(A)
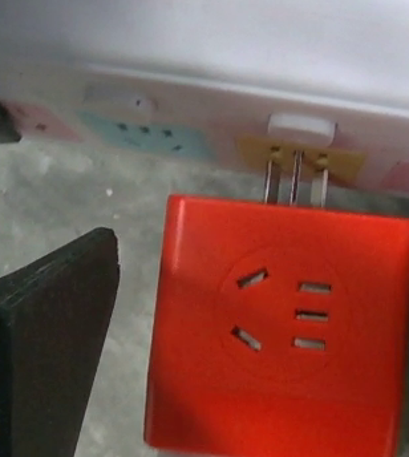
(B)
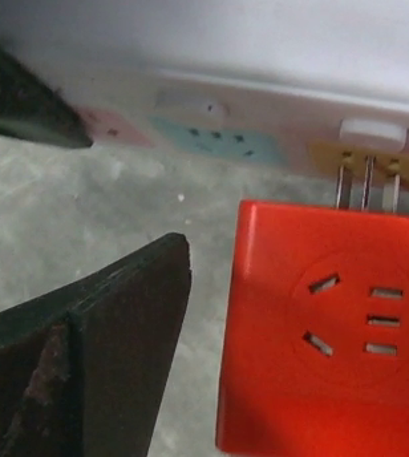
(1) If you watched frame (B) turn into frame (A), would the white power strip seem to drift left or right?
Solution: Left.
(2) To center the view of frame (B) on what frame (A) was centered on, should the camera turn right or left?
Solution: Right.
